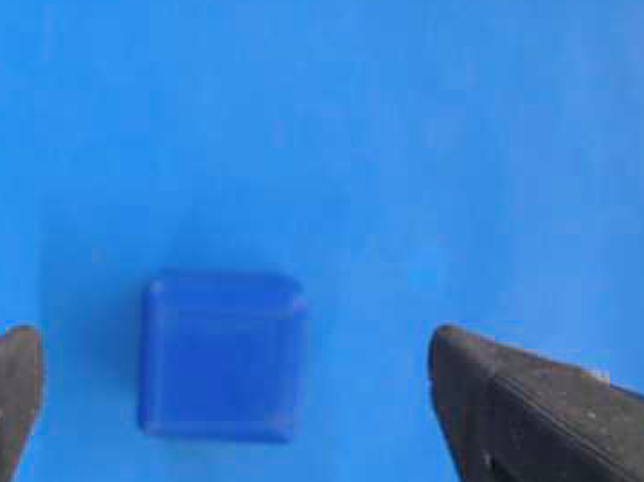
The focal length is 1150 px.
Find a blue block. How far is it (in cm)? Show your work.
Position in the image: (222, 357)
Endpoints: (139, 352), (302, 358)
Apparent size = √((302 - 139)² + (358 - 352)²) = 163 px
Real size ≈ 4.1 cm
Depth = focal length · real size / apparent size = 1150 · 4.1 / 163 = 28.9 cm
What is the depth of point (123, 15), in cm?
31.0
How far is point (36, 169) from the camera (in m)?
0.32
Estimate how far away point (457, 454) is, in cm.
15.3
